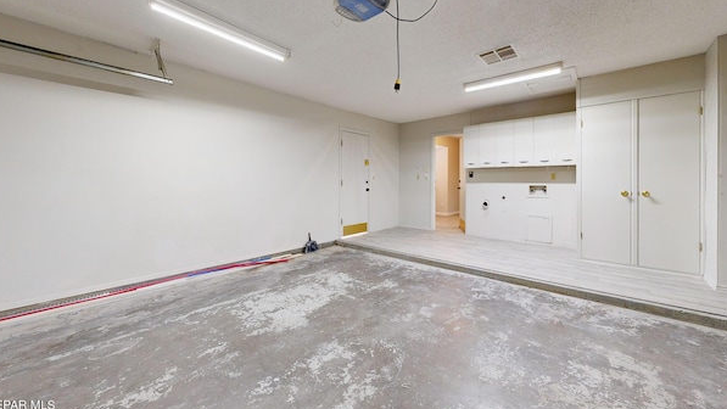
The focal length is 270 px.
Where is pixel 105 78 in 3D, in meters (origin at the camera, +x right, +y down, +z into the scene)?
(-2.85, -1.39, 3.16)

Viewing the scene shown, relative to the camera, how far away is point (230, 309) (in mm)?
2779

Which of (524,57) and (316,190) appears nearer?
(524,57)

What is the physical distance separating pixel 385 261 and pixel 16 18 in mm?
4806

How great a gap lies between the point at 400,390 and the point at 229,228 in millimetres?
3433

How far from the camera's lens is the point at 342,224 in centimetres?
577

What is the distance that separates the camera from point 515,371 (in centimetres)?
179

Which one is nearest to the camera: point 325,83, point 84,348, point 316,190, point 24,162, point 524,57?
point 84,348

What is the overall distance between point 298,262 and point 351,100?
303cm

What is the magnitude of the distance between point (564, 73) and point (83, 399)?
18.9 feet

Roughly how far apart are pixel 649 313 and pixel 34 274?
597 cm

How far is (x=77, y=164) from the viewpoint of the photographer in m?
3.03

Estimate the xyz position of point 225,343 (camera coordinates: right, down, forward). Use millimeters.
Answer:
(-1072, 1096, 2189)

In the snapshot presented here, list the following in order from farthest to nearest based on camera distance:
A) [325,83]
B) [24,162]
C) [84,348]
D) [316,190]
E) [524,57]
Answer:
[316,190] → [325,83] → [524,57] → [24,162] → [84,348]

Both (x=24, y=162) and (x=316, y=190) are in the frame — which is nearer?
(x=24, y=162)

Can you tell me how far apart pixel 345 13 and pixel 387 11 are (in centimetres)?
86

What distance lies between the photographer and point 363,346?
83.2 inches

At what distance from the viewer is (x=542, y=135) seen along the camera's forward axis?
15.7ft

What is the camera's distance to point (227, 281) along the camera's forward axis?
3.58 meters

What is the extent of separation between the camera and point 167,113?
11.8 ft

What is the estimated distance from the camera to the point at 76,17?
2.69m

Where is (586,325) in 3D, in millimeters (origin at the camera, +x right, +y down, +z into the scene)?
(1948, 1057, 2318)

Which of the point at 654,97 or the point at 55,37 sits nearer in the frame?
the point at 55,37
